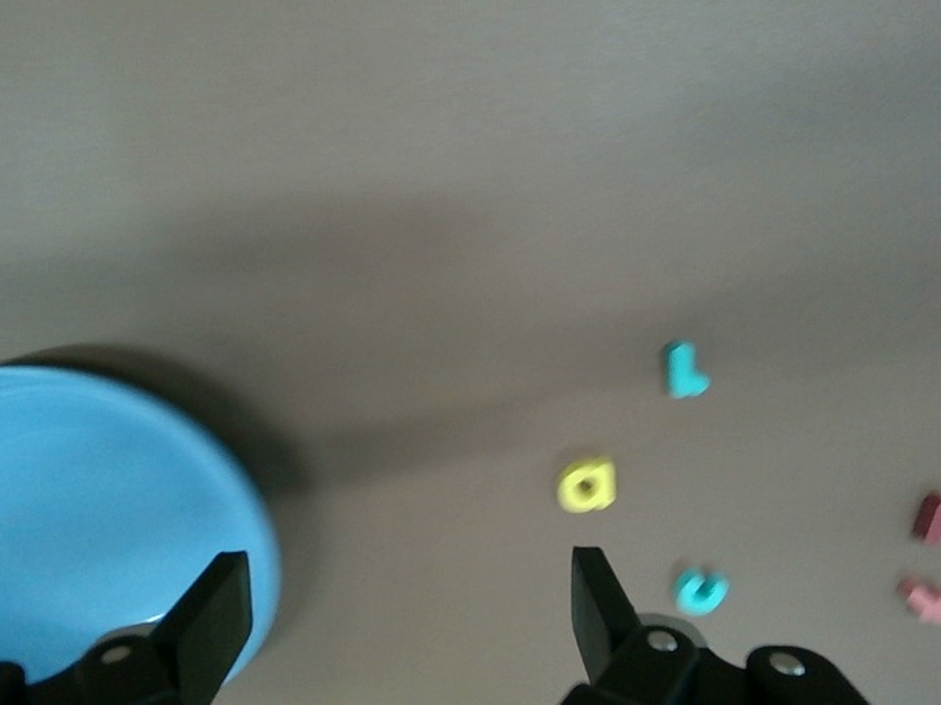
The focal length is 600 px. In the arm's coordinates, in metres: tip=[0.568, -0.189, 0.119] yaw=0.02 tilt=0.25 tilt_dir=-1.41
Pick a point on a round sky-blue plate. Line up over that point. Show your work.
Round sky-blue plate: at (74, 506)
Spot straight below the gripper: (418, 384)
Offset right in the picture ~ -0.170 m
Offset up in the picture ~ -0.056 m
Picture right, in the arm's axes = (cos(yaw), sin(yaw)) = (cos(0.02), sin(0.02)) = (1.000, 0.020)
Picture up, in the arm's axes = (-sin(yaw), cos(yaw)) = (-0.020, 1.000)
Move = offset right * picture right + offset up * picture up = -0.170 * (1.000, 0.020) + (-0.056) * (-0.020, 1.000) = (-0.169, -0.059) m
Goal = tip + move = (0.568, -0.189) + (-0.169, -0.059) = (0.399, -0.248) m
Distance to move = sqrt((-0.169)**2 + (-0.059)**2) = 0.179 m
Already lined up (within 0.02 m)? 0.179 >= 0.02, so no
